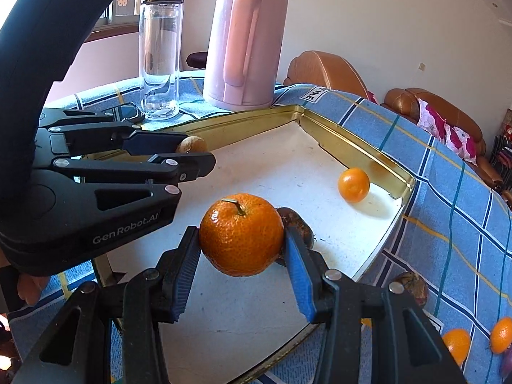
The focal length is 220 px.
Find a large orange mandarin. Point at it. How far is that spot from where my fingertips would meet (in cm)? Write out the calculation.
Where the fingertips would meet: pixel (241, 235), depth ≈ 12.9 cm
Large orange mandarin: pixel (240, 228), depth ≈ 10.0 cm
Forward = object depth − fingertip depth = 10.0 − 12.9 = -2.9 cm
Right of the fingertips ≈ -0.1 cm
Down from the fingertips ≈ -1.2 cm
Total distance = √(forward² + right² + down²) = √((-2.9)² + (-0.1)² + (-1.2)²) = 3.1 cm
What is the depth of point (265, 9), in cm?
26.4
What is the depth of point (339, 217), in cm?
19.7
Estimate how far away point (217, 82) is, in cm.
35.5
